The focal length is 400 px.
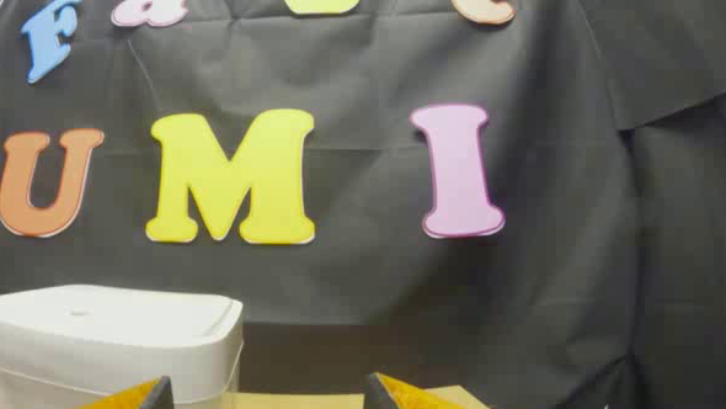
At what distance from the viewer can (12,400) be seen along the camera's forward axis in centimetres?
15.8

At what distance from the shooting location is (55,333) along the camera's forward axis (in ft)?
0.566

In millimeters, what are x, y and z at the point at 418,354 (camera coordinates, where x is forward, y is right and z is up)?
(719, 123, -329)

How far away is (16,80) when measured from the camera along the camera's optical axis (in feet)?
2.351

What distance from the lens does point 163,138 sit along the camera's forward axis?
0.736 m

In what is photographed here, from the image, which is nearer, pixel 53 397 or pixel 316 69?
pixel 53 397

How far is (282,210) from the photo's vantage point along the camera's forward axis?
72.7 cm

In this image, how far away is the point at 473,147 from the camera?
0.750 meters

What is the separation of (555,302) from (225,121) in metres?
0.803

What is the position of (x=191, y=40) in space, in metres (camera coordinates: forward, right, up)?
(0.793, -0.387, 0.454)

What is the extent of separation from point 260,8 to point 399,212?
2.105ft

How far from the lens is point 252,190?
2.400ft

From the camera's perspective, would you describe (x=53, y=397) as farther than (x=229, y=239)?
No

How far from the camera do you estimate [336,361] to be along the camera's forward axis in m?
0.697

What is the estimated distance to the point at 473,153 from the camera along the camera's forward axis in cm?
74.7

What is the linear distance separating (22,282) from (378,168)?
863mm

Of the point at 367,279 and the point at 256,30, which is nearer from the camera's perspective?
the point at 367,279

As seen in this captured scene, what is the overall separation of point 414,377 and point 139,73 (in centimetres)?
98.0

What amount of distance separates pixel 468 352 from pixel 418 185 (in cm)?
39.2

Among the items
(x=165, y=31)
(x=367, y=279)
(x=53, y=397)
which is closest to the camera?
(x=53, y=397)

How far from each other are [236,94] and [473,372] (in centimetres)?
82.5

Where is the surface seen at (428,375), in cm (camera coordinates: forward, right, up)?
(71.9, 15.0, -38.3)

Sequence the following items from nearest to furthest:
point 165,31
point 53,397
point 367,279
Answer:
point 53,397
point 367,279
point 165,31
